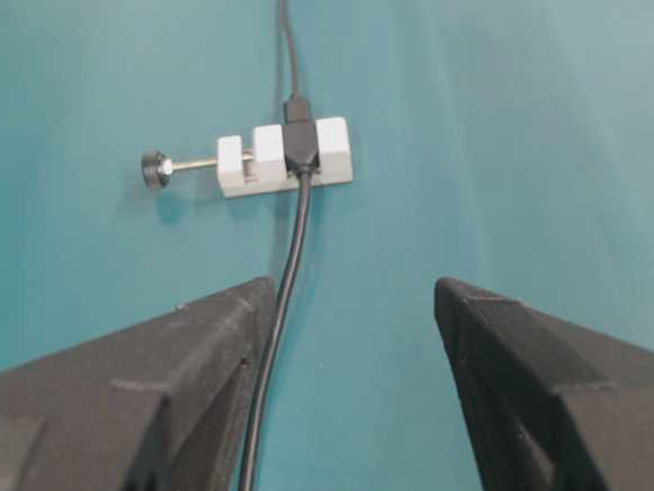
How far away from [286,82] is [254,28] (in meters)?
0.060

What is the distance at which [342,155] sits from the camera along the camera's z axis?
0.344m

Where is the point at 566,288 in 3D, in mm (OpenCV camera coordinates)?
(104, 19, 310)

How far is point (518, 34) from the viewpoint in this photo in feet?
1.377

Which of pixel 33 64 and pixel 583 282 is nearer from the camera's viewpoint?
pixel 583 282

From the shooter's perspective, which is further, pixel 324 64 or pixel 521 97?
pixel 324 64

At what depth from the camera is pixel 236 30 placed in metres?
0.449

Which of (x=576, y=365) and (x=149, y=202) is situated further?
(x=149, y=202)

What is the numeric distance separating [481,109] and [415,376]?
0.162 metres

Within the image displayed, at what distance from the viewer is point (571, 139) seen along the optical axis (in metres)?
0.364

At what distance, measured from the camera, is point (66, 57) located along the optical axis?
0.450m

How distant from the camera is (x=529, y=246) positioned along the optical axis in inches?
12.82

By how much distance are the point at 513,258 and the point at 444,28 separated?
0.174 metres

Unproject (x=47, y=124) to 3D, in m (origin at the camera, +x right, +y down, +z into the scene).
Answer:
(-0.161, -0.070, 0.412)

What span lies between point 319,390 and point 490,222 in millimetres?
115

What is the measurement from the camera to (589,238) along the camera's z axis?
32.5 centimetres

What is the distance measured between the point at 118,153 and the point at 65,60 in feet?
0.336

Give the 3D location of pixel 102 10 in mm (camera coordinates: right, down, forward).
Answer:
(-151, -158, 480)

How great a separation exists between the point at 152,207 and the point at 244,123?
7.2cm

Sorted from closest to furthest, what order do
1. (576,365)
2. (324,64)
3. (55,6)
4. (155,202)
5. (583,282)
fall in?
(576,365) < (583,282) < (155,202) < (324,64) < (55,6)

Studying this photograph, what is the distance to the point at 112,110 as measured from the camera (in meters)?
0.413

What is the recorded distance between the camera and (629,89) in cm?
38.2

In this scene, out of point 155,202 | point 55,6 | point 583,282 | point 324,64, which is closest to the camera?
point 583,282
